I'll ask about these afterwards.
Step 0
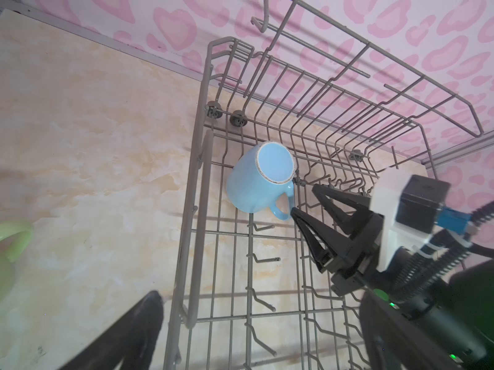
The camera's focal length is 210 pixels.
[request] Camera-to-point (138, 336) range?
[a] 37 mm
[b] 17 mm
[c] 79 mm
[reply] [c]
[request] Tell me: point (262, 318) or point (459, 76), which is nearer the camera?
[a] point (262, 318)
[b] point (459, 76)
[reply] [a]
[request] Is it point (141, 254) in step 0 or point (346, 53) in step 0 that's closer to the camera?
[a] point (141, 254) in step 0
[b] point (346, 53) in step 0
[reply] [a]
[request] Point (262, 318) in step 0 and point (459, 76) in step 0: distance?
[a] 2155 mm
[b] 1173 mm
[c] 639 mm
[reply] [c]
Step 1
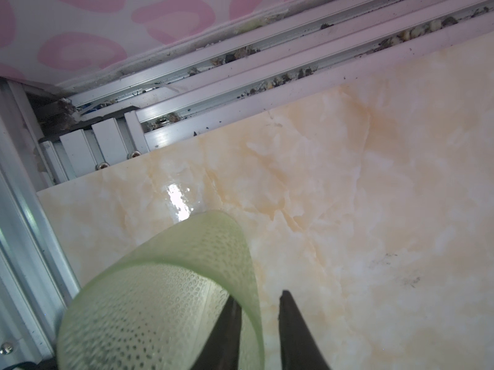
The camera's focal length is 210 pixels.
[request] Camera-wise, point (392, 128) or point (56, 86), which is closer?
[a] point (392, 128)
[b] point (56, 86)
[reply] [a]
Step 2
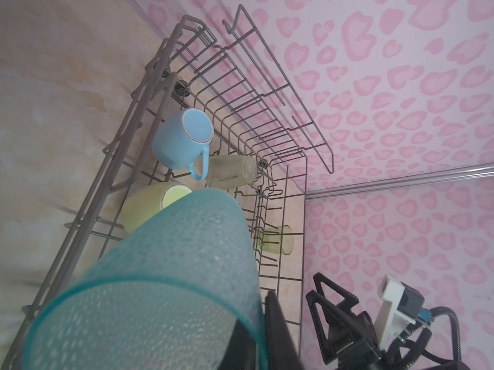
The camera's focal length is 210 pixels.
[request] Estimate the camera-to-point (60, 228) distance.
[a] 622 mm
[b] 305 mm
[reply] [b]
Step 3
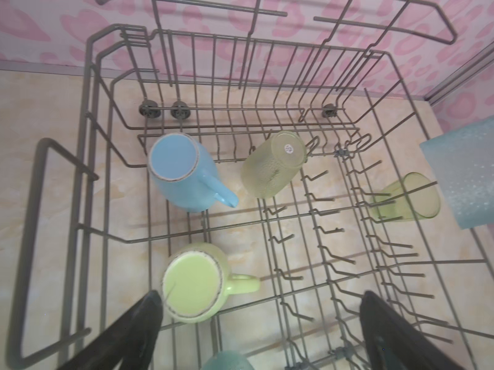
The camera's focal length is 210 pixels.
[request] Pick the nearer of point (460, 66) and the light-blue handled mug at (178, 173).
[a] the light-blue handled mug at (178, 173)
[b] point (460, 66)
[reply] [a]
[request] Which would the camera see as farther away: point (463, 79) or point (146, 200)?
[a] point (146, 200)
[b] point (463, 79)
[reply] [b]
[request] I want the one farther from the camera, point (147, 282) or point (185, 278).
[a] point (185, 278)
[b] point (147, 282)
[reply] [b]
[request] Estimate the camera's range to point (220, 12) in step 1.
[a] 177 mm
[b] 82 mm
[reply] [a]
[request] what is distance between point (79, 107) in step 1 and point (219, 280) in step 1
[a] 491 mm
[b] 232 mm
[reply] [b]
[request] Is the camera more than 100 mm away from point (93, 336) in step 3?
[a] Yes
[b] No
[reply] [a]
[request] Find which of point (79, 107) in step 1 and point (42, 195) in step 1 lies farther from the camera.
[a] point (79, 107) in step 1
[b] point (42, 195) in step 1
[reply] [a]
